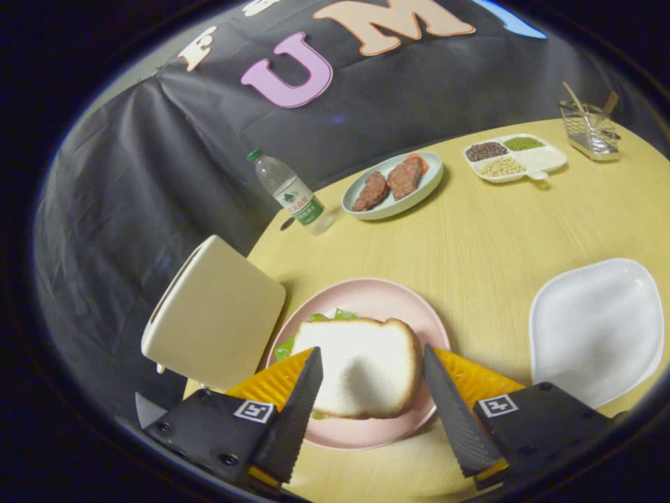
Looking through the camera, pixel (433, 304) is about 8.0 inches away.
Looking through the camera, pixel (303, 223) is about 18.0 inches away.
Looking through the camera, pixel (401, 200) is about 12.6 inches away.
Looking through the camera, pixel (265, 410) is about 2.5 inches away.
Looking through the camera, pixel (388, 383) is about 4.8 inches away.
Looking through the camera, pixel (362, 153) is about 26.9 inches away.
